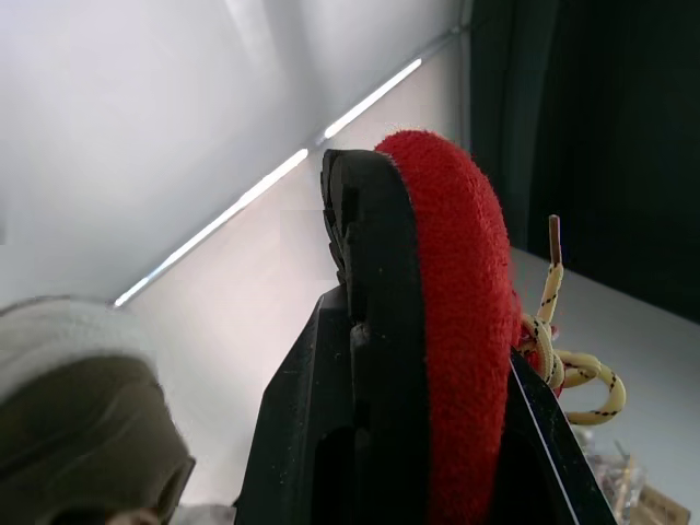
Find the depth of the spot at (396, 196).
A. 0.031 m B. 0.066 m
B
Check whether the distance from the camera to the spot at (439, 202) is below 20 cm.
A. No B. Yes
B
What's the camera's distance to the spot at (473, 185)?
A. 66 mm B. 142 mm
A
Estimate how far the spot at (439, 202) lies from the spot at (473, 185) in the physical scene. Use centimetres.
0.6 cm.
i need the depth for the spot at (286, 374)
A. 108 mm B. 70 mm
B
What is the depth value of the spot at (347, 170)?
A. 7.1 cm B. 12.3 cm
A
